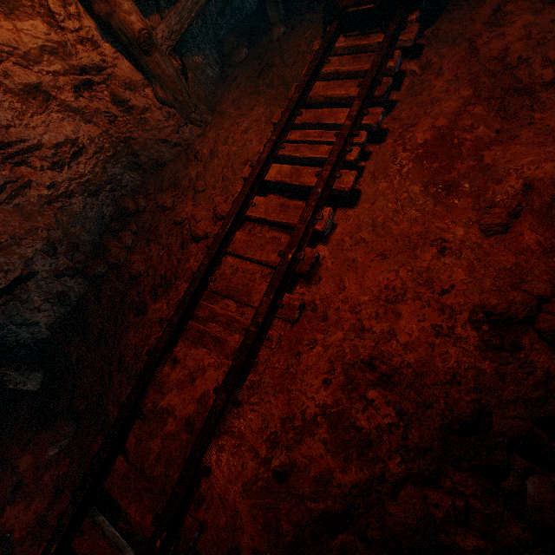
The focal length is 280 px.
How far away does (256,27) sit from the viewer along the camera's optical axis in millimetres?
4758

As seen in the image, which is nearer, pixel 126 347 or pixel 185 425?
pixel 185 425

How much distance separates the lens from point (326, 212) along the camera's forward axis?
235 centimetres

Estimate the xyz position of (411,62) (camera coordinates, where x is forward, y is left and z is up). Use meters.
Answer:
(3.12, -1.51, 2.42)

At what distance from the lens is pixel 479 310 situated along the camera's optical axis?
181 centimetres

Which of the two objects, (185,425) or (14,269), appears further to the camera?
(14,269)

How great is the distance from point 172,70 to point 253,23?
2.72 meters

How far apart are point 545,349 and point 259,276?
1.93 m

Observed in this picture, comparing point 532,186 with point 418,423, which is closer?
point 418,423

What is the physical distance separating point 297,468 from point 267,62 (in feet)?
16.3

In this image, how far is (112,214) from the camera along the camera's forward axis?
12.6ft

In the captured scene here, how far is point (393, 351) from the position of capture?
188 cm

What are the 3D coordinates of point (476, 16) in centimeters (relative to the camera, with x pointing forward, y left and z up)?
(300, -215, 282)

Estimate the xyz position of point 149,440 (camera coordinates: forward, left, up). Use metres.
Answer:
(2.06, 0.95, -1.21)

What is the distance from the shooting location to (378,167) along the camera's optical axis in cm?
264

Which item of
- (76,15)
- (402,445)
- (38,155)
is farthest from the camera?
(38,155)

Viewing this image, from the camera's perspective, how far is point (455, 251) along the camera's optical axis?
206 centimetres

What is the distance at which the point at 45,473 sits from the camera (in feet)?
8.30

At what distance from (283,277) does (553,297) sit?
5.42ft

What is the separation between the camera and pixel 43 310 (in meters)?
3.14

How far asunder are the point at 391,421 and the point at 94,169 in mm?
4154

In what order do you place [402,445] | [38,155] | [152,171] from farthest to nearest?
[152,171] → [38,155] → [402,445]

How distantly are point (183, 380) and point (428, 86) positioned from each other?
12.3 ft
